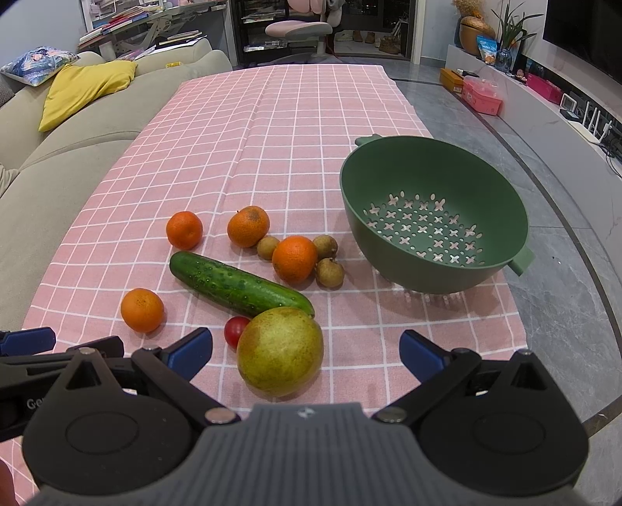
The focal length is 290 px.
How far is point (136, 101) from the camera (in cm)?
71.7
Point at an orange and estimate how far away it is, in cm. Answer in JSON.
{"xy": [141, 306], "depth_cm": 24.2}
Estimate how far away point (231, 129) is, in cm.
50.7
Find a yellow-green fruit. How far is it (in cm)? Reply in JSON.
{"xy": [282, 343], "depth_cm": 19.1}
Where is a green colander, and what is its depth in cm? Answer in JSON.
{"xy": [435, 218], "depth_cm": 33.9}
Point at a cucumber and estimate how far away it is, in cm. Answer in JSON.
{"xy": [229, 287], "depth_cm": 25.0}
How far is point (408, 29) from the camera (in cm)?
210.2
